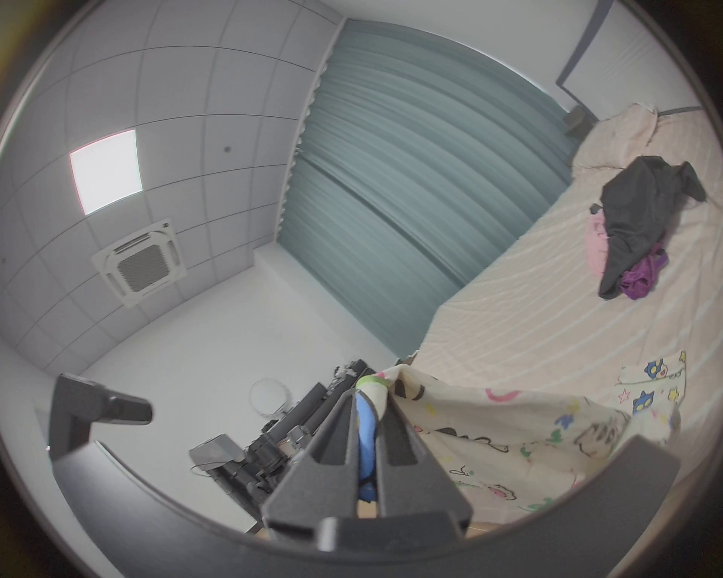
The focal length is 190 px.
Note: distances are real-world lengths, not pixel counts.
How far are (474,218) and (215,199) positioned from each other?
2648 millimetres

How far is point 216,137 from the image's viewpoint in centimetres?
126.4

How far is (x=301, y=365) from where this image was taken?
2.563 metres

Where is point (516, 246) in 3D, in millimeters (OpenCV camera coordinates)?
(1021, -279, 1051)

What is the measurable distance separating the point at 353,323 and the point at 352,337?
0.769 feet

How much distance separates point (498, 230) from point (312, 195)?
2123mm

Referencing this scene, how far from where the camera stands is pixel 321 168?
2.050 m

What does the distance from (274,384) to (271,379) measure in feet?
0.241

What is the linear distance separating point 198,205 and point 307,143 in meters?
1.446

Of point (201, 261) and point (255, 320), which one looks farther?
point (255, 320)

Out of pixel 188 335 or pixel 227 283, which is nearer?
pixel 188 335

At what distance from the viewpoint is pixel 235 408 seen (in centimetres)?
192.9

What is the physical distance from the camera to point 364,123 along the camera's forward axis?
1528 mm

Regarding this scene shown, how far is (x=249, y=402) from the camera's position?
2.034 meters

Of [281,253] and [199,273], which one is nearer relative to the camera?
[199,273]

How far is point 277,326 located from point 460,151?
3.032 meters

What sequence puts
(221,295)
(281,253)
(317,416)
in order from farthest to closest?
(281,253)
(221,295)
(317,416)

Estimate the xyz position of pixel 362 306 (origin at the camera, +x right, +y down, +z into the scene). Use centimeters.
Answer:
(2.2, 24.9, 275.1)

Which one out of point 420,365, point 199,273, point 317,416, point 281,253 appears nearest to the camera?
point 420,365

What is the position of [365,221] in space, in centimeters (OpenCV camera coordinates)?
(5.0, -74.4, 207.2)

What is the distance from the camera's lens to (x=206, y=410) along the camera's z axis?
1.766m

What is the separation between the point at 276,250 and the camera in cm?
313.5

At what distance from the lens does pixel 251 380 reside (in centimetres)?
219.8
